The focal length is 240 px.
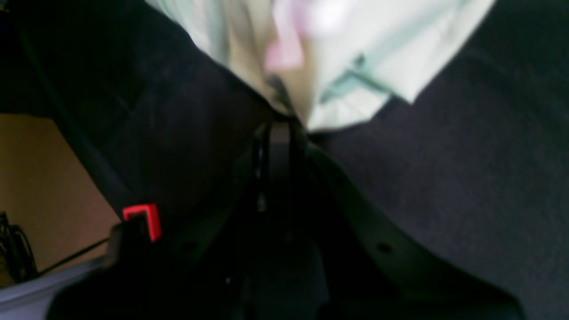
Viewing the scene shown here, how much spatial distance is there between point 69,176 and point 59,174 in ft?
0.23

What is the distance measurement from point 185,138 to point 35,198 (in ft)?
5.37

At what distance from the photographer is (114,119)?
8.51 inches

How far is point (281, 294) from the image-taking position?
0.539 ft

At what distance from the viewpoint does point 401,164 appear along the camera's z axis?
14.3 centimetres

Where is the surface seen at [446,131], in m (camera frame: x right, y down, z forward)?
(0.090, -0.016, 0.136)

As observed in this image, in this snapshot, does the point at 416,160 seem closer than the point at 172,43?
Yes

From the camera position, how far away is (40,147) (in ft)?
4.05

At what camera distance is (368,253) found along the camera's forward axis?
0.06 metres

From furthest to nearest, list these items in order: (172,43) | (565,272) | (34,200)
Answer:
(34,200)
(172,43)
(565,272)

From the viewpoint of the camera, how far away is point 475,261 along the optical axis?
13.3cm

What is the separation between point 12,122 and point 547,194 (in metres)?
2.00

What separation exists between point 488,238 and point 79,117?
0.33 m

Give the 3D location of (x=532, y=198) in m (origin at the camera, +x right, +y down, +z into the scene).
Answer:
(0.129, 0.020, 0.125)

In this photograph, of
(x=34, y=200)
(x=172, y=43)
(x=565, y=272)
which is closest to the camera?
(x=565, y=272)

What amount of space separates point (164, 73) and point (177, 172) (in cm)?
8.1

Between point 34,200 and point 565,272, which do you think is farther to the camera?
point 34,200

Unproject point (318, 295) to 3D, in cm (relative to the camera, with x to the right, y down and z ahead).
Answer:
(2.2, 8.9, 15.9)

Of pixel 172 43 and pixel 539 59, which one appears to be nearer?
pixel 539 59

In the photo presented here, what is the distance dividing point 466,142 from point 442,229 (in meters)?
0.05

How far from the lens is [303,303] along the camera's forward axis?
0.535 ft

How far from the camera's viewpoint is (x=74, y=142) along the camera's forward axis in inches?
9.15

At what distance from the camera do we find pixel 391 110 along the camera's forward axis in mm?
144
